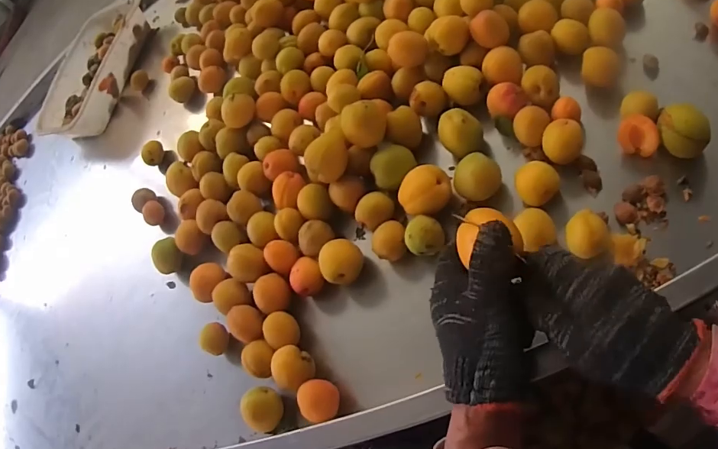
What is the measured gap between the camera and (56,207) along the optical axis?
83.3 centimetres

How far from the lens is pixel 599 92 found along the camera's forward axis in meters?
0.453

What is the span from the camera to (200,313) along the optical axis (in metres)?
0.575

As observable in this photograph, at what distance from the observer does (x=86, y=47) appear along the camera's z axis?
910 mm

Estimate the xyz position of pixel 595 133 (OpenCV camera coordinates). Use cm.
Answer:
(26.2, -10.0, 46.8)

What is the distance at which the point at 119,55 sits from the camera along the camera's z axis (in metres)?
0.804

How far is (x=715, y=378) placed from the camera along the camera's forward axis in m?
0.213

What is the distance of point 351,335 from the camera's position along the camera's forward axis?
19.33 inches

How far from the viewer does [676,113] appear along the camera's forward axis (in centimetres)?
34.7

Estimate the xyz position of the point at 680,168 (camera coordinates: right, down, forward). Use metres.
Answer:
(0.325, -0.052, 0.394)

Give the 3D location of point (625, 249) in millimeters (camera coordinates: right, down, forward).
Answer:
(233, 26, 366)

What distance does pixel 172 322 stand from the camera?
1.944 feet

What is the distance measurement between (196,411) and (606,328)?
480 mm
